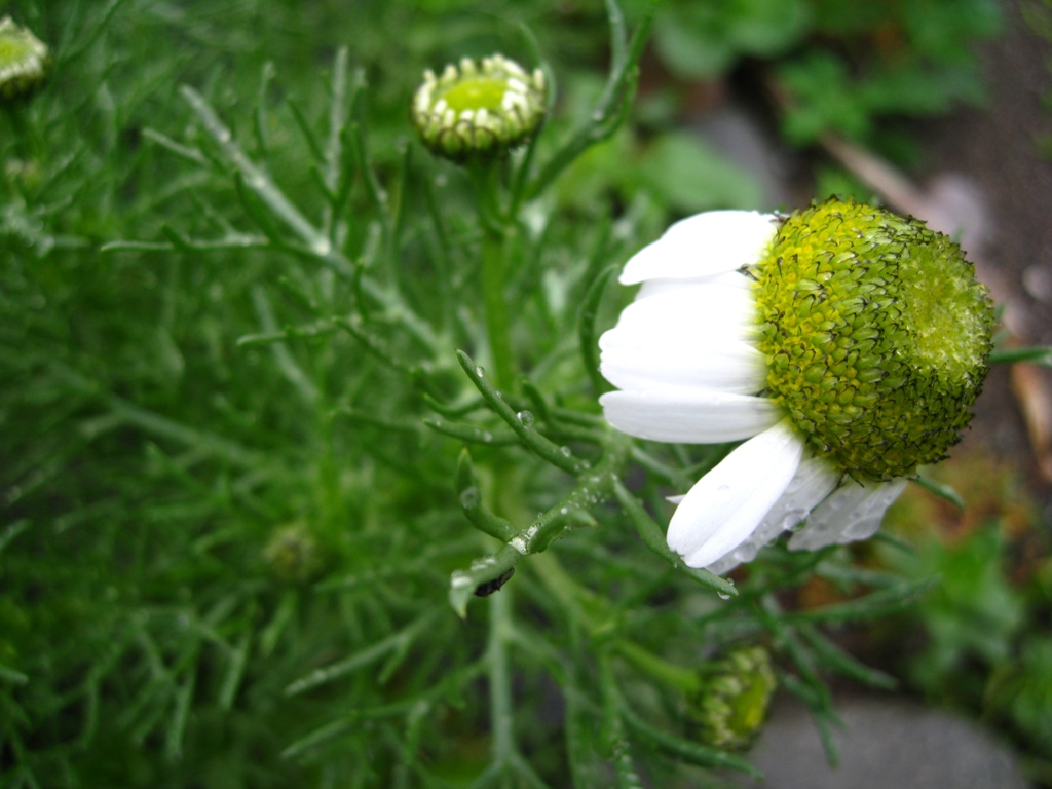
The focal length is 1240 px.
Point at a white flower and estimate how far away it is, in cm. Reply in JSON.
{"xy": [795, 367], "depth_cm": 4.0}
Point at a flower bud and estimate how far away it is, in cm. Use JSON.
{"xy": [479, 108], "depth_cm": 4.7}
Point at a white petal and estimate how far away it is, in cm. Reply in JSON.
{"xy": [687, 413], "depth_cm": 3.9}
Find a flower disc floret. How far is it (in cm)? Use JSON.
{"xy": [872, 336], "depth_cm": 4.0}
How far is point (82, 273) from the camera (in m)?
0.066
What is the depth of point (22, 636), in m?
0.065
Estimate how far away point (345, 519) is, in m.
0.064
